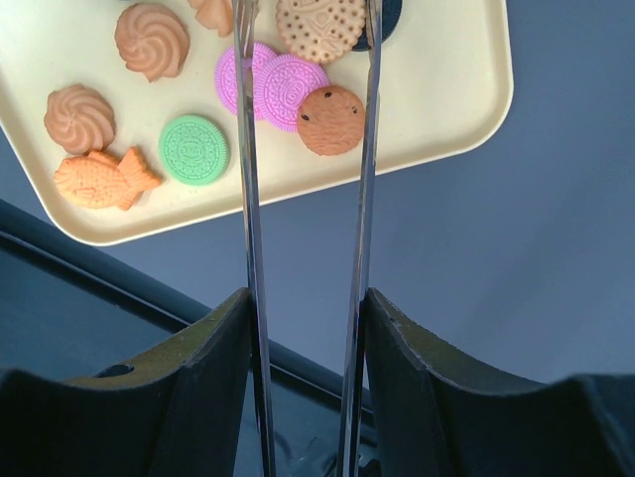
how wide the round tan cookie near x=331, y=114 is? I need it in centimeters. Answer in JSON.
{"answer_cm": 4}
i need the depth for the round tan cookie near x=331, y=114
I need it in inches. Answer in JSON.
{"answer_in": 9}
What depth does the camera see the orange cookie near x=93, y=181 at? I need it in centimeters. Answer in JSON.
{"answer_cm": 24}
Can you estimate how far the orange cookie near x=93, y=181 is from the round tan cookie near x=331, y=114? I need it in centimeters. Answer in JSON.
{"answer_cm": 15}
